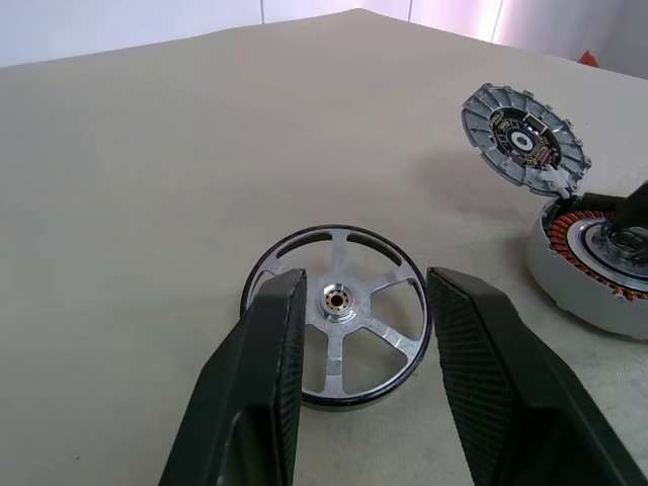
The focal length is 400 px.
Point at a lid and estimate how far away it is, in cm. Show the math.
Pixel: (532, 146)
Endpoints: (470, 97), (579, 182)
Span in the image = sqrt((579 - 470)**2 + (182 - 97)**2) = 138 px
True span ~ 8.8 cm
Depth = focal length * true span / span in the image = 400 * 8.8 / 138 = 25.5 cm
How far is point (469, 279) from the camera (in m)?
0.09
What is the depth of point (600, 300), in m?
0.19
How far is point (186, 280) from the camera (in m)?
0.22
